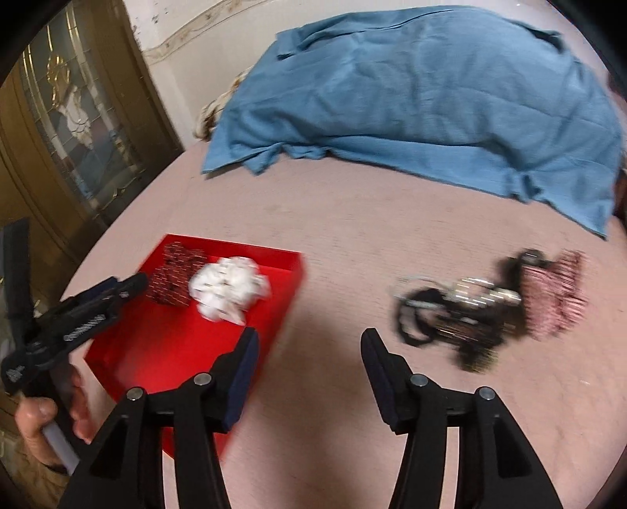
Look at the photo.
The depth at the blue cloth located at (412, 98) is 30.5 cm.
The Euclidean distance from the red tray located at (164, 352) to the dark red dotted scrunchie located at (172, 274) measures 9.9 cm.
From where the picture was taken, the red tray located at (164, 352) is about 22.9 cm away.
Of the pair the dark red dotted scrunchie located at (172, 274) and the white dotted scrunchie located at (229, 288), the one farther out is the dark red dotted scrunchie.
A string stretched from the white dotted scrunchie located at (229, 288) to point (315, 429) would measure 15.0 cm.
The image puts point (420, 217) at a depth of 29.1 cm.
Looking through the camera, point (243, 387) is about 8.4 cm away.
